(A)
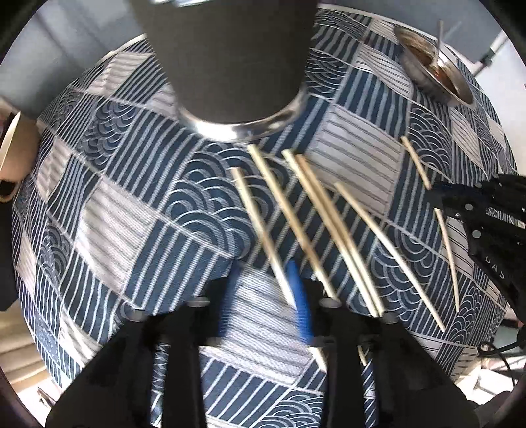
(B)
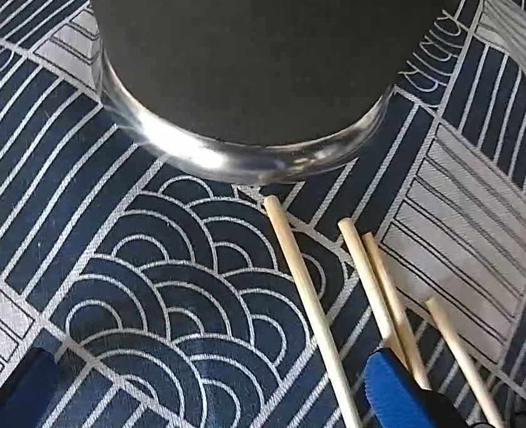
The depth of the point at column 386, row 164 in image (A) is 0.123 m.
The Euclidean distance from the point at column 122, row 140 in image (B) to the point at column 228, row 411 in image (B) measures 0.090 m.
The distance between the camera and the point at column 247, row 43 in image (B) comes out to 0.069 m.
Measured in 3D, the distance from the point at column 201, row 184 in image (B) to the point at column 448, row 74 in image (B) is 0.119 m.
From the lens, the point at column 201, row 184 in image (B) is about 0.117 m away.
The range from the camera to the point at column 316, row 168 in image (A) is 0.124 m.
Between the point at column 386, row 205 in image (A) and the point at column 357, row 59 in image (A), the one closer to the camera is the point at column 386, row 205 in image (A).
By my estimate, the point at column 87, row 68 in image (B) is 0.123 m from the camera.
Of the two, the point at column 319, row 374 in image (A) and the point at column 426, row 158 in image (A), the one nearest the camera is the point at column 319, row 374 in image (A).
